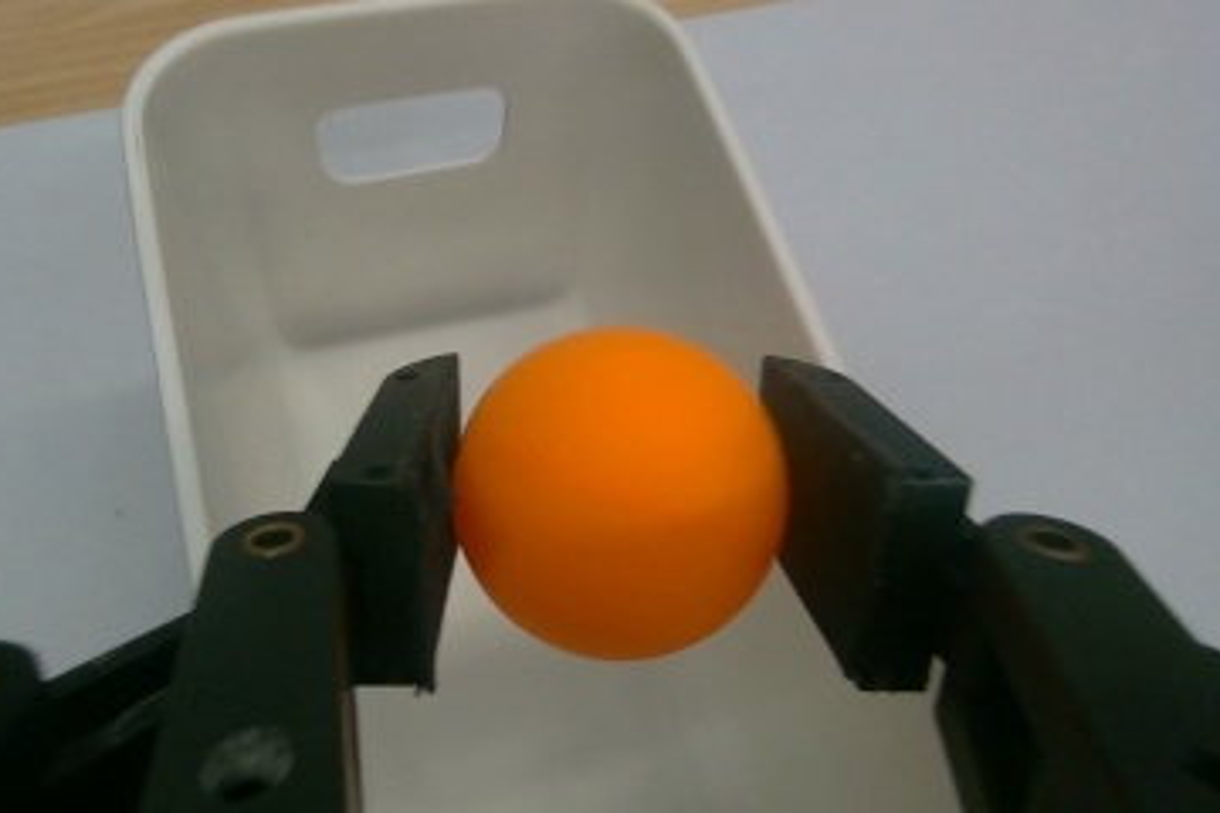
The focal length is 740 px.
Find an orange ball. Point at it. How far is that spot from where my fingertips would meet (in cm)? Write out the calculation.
Where the fingertips would meet: pixel (601, 420), depth ≈ 11.2 cm
Orange ball: pixel (621, 492), depth ≈ 8.2 cm
Forward = object depth - fingertip depth = 8.2 - 11.2 = -3.0 cm
Right of the fingertips ≈ 0.0 cm
Down from the fingertips ≈ 0.8 cm
Straight-line distance = sqrt(forward^2 + right^2 + down^2) = sqrt((-3.0)^2 + 0.0^2 + 0.8^2) = 3.1 cm
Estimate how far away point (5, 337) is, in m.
0.216
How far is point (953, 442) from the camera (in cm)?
22.3
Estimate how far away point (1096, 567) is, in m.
0.067
